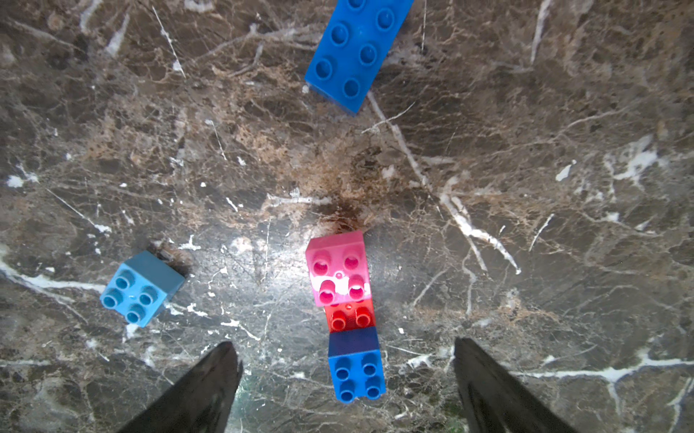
<question>To nest the light blue brick @ <140, 289> onto the long blue brick @ <356, 48>, which horizontal direction must the light blue brick @ <140, 289> move as the camera sees it: left or right? Return JSON.</question>
<answer>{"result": "right"}</answer>
<question>The light blue brick @ <140, 289> sits toward which compass direction, west or east, if this photo was taken with the camera level and looking south? Return JSON.</question>
<answer>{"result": "east"}</answer>
